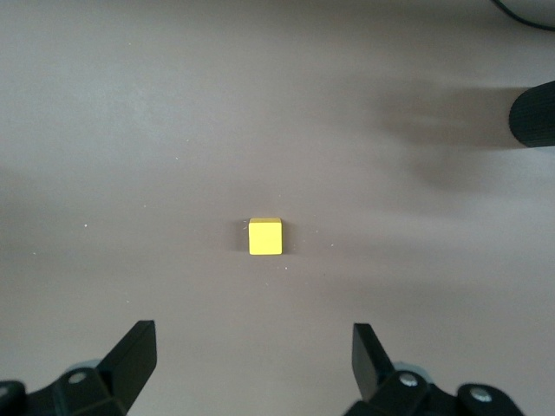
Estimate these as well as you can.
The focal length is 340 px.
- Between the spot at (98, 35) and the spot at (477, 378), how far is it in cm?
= 86.4
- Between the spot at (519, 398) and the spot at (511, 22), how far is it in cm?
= 64.6
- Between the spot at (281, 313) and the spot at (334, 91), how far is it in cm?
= 38.0
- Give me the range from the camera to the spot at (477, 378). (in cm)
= 60.0
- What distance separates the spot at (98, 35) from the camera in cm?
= 51.5
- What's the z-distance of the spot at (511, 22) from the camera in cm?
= 51.7
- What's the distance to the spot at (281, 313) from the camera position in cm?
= 58.1
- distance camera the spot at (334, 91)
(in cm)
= 53.0
